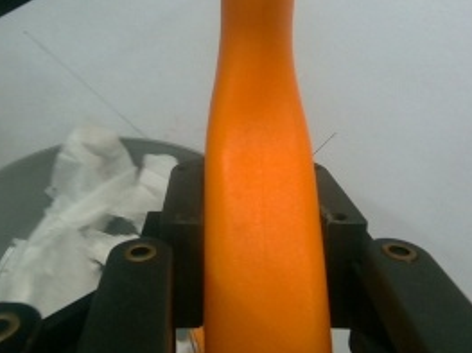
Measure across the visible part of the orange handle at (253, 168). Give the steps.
Real size ≈ 2.3 cm
Edges: (205, 168), (313, 168)
Size in pixels = 313 - 205 = 108 px
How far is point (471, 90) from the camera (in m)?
0.24
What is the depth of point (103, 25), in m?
0.35
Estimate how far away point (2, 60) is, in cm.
34.7
